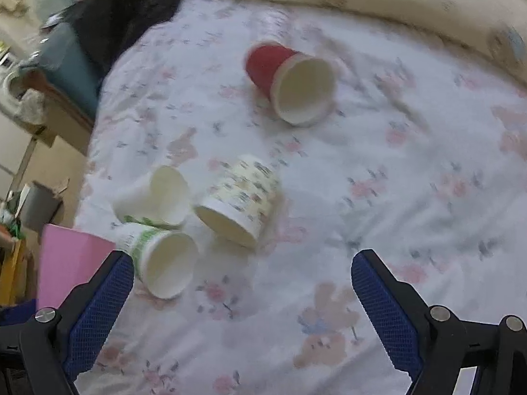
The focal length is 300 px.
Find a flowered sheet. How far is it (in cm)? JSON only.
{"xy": [436, 164], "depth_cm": 24.2}
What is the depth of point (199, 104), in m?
0.463
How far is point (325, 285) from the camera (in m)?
0.241
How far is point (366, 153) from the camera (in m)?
0.292
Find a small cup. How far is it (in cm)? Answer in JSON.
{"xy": [236, 208], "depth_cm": 25.8}
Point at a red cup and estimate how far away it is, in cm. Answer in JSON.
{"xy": [297, 82], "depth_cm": 32.1}
